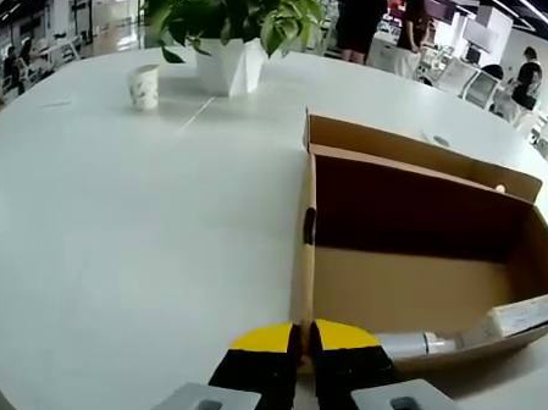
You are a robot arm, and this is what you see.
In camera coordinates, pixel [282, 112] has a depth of 47 centimetres.
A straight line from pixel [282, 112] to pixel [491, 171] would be 38 centimetres long.
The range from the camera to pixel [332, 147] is 35 centimetres.
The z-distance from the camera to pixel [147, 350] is 17 centimetres.
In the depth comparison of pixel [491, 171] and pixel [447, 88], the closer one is pixel [491, 171].
